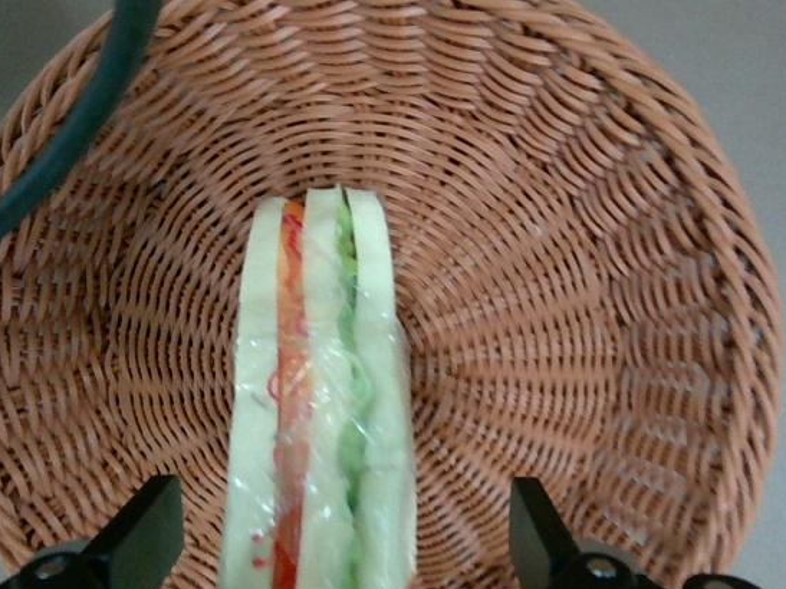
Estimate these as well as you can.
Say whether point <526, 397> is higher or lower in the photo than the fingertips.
Higher.

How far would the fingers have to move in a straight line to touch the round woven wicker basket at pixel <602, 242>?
Approximately 0.136 metres.

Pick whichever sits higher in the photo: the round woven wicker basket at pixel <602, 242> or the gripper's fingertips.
The round woven wicker basket at pixel <602, 242>.

